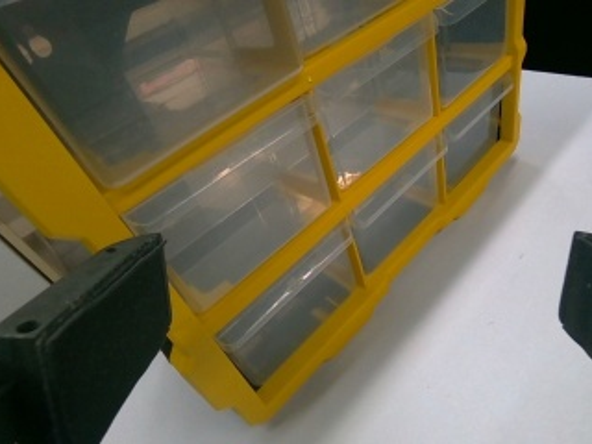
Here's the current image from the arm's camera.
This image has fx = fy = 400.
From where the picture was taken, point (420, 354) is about 30.1 cm away.
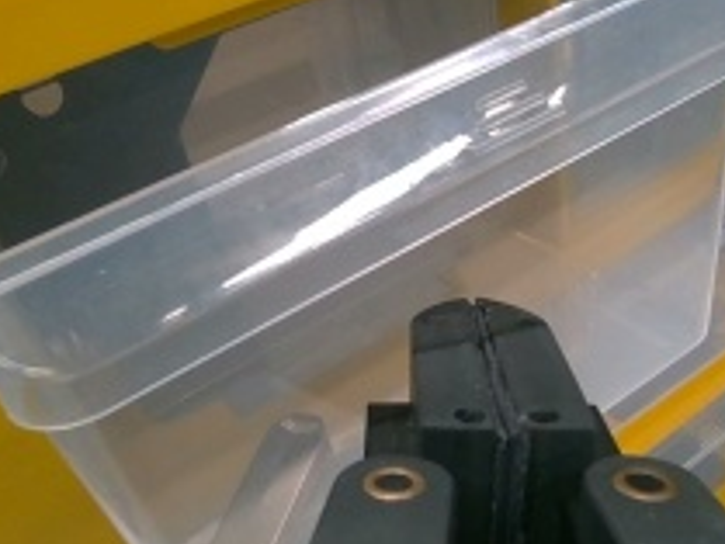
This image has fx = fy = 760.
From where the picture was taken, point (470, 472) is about 8.1 cm away.
